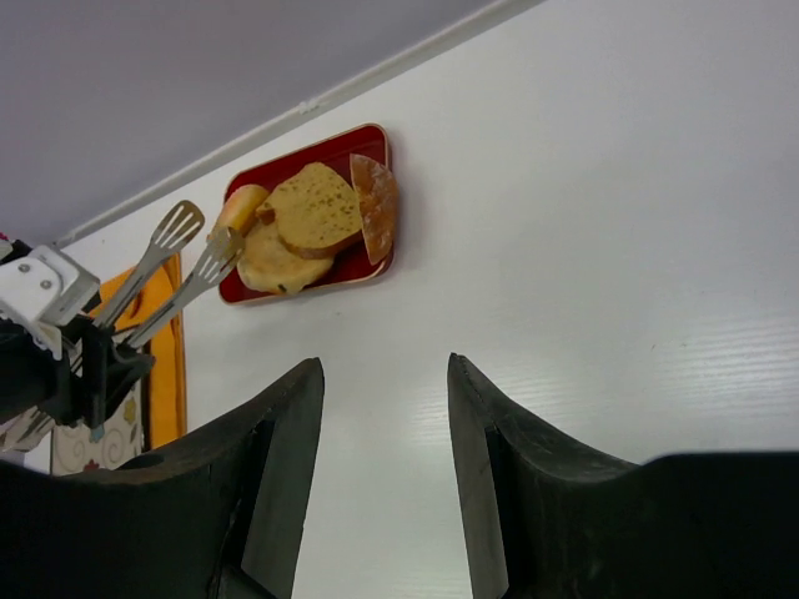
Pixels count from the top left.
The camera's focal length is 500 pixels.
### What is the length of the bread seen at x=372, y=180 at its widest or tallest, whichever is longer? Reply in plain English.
The maximum extent of the bread seen at x=372, y=180 is roughly 8.5 cm.

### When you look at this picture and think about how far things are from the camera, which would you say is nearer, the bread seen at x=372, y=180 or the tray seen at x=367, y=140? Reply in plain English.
Between the bread seen at x=372, y=180 and the tray seen at x=367, y=140, the one that comes first in depth is the bread.

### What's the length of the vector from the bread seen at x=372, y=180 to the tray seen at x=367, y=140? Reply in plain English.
distance from the bread seen at x=372, y=180 to the tray seen at x=367, y=140 is roughly 9.5 cm

